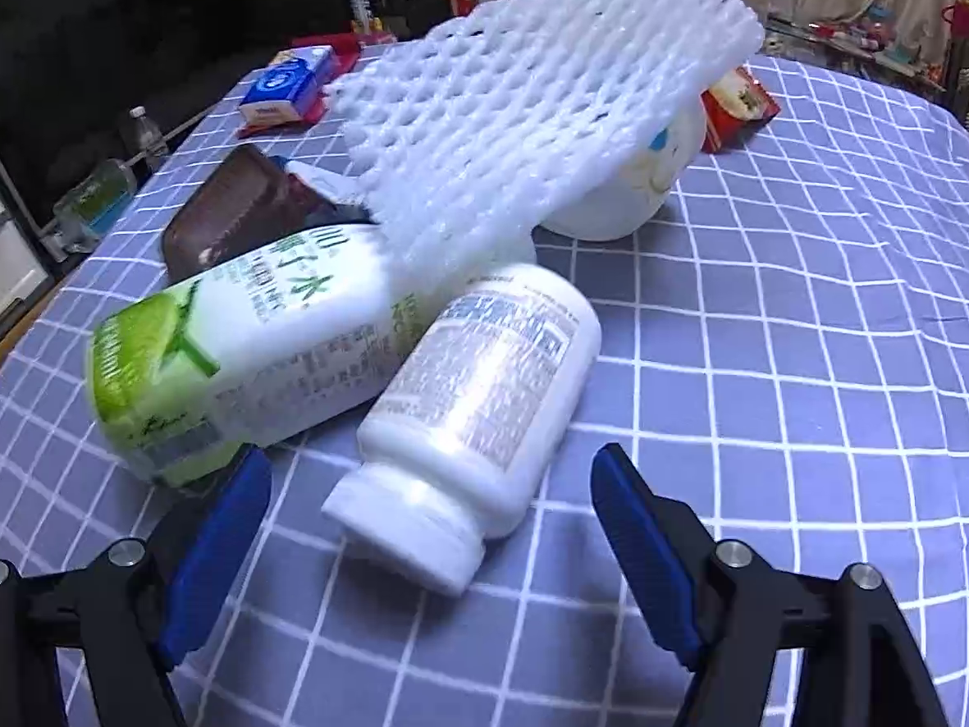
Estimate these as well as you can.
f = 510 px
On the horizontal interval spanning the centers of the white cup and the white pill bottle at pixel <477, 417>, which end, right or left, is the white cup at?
right
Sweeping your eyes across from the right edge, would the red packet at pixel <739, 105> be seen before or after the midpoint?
before
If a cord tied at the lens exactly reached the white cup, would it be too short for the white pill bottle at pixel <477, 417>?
no
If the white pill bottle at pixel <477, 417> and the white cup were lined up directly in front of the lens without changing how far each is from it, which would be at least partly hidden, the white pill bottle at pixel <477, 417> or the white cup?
the white cup
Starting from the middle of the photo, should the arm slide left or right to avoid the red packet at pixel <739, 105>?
left
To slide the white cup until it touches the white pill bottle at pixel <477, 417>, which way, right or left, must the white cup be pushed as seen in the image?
left
